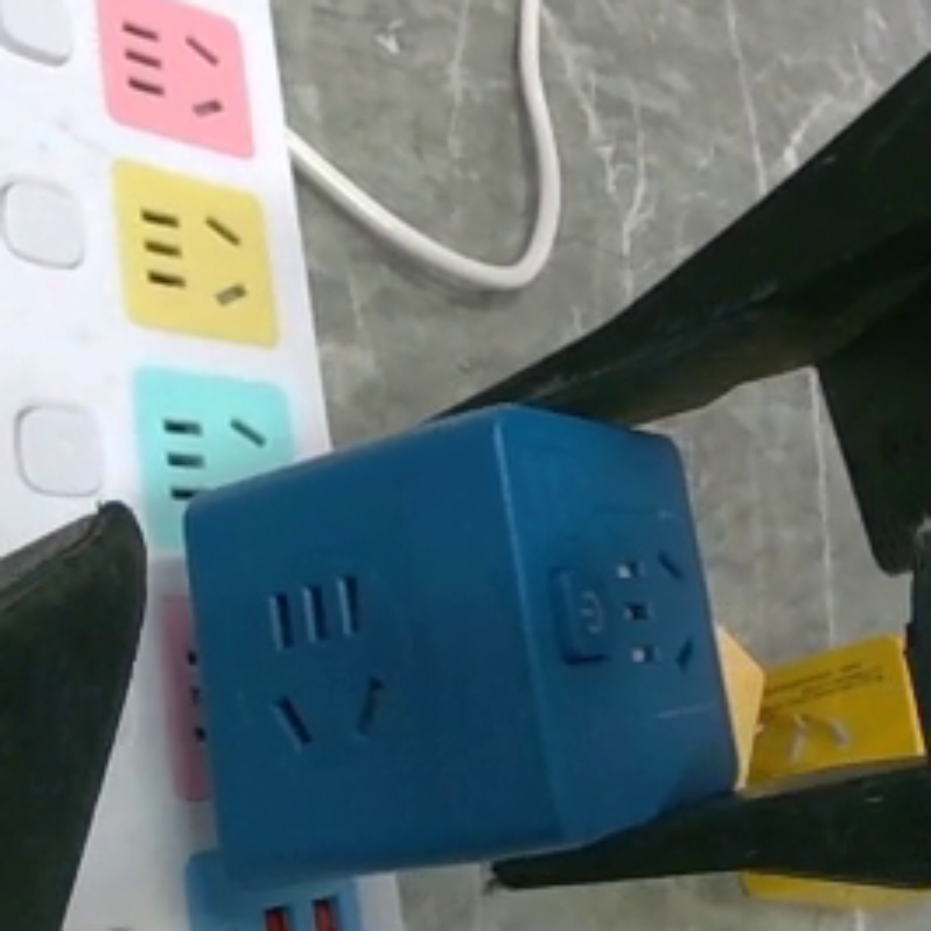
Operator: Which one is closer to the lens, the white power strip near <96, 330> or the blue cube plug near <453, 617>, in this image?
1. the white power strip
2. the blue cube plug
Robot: 2
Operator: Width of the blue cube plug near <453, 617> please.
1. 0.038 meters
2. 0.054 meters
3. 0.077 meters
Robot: 3
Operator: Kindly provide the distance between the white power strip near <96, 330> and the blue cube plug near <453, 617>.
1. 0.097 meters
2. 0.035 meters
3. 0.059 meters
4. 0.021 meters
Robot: 1
